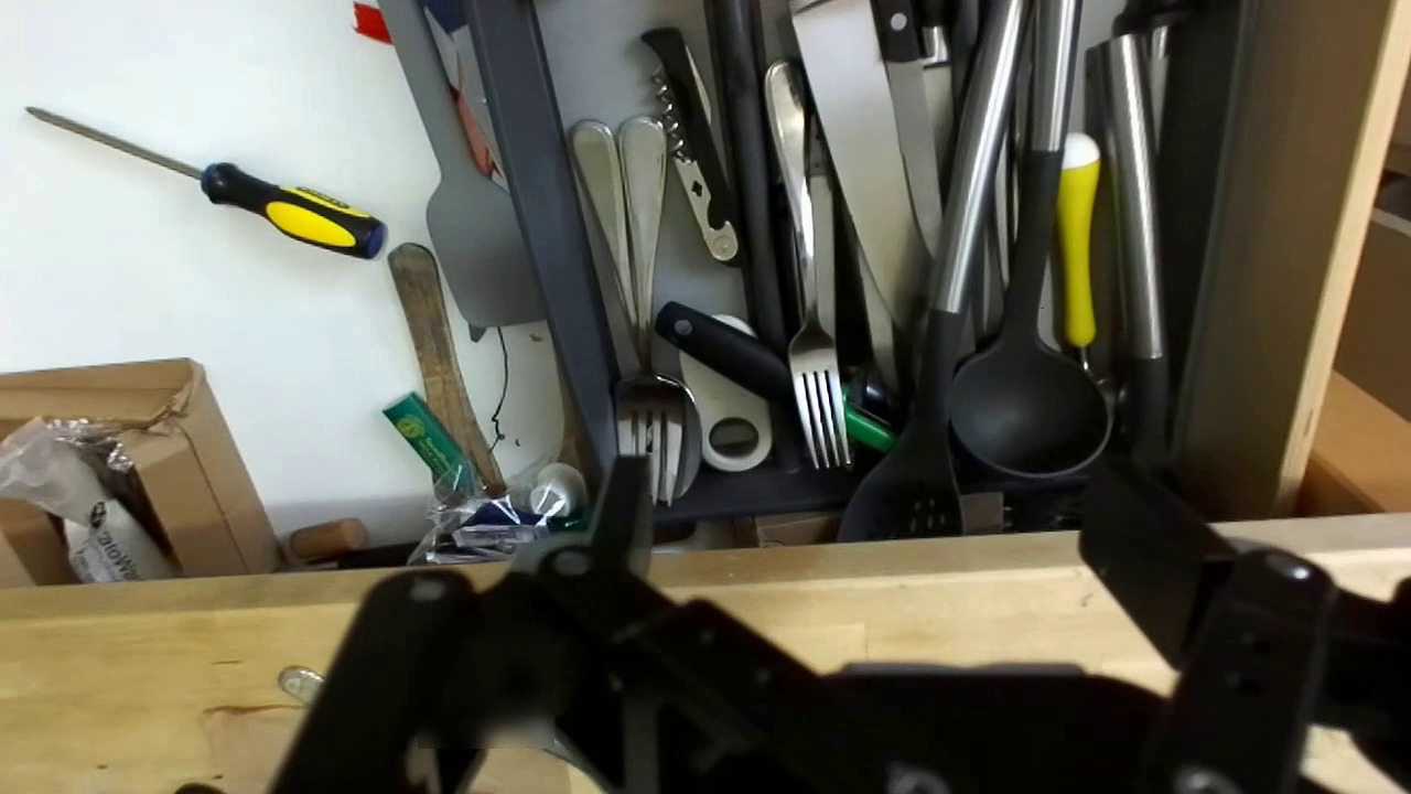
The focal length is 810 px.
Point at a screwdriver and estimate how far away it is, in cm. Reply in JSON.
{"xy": [311, 216], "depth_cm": 43.4}
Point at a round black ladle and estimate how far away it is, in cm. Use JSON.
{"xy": [1031, 415], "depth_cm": 44.7}
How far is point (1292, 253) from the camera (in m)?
0.371
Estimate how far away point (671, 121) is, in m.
0.410
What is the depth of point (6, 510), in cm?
51.5
